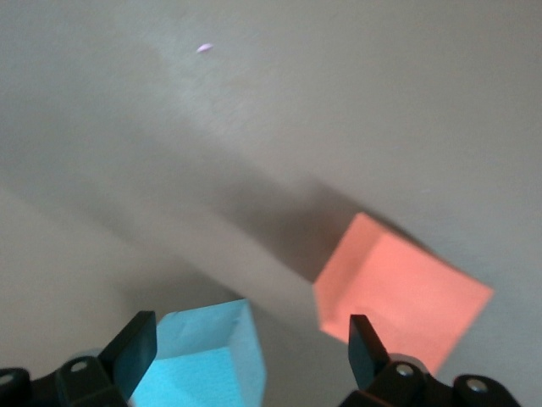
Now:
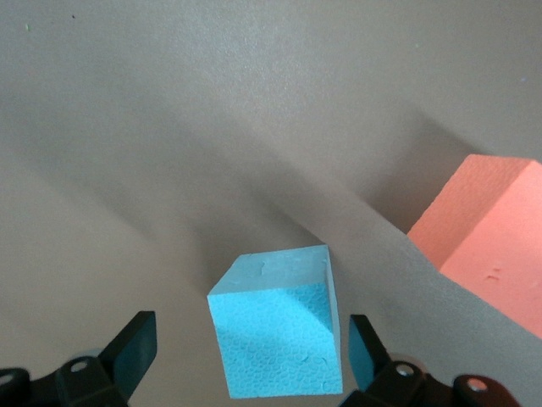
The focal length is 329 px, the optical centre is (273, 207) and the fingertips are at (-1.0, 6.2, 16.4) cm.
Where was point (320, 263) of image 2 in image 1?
[231, 323]
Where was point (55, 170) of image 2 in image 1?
out of view
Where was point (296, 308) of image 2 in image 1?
[206, 372]
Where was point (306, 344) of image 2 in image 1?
[217, 403]
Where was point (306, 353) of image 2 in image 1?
out of view
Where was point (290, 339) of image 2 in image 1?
[202, 400]
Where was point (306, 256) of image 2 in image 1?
[222, 314]
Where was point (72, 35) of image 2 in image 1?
out of view
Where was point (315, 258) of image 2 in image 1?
[228, 316]
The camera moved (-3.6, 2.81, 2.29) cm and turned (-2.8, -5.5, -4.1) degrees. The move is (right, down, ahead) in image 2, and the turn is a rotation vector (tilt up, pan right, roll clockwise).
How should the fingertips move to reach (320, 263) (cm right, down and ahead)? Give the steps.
In image 1: (231, 323)
Lens distortion: small
With the camera's turn undone = (231, 323) rotated by (2.8, 5.5, 4.1) degrees = (256, 302)
Parallax in x = 256 - 320 = -64 px
Pixels from centre = 256 - 273 = -17 px
Depth = (focal length * move right - pixels from centre * move ahead) / parallax = (329 * (-3.6) - (-17) * 2.29) / (-64) = (-1184.4 - (-38.93)) / (-64) = -1145.47 / (-64) = 17.9 cm
Right of the camera = (x - centre x) * depth / focal length = (320 - 273) * 17.9 / 329 = 2.6 cm
Down from the camera = (y - centre y) * depth / focal length = (263 - 207) * 17.9 / 329 = 3.0 cm
Offset = (right, down, depth) - fingertips = (2.6, 3.0, 17.9) - (-1.0, 6.2, 16.4) = (3.6, -3.2, 1.5) cm
Would the fingertips close on that exact spot? no
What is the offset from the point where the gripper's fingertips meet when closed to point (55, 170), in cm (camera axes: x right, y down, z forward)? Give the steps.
In image 1: out of view, so can't triangulate
Estimated depth ~ 22.3 cm
Right of the camera ~ -15.0 cm
Down from the camera ~ -2.5 cm
Offset = (right, down, depth) - fingertips = (-15.0, -2.5, 22.3) - (-1.0, 6.2, 16.4) = (-14.0, -8.7, 5.9) cm
Would the fingertips close on that exact spot? no
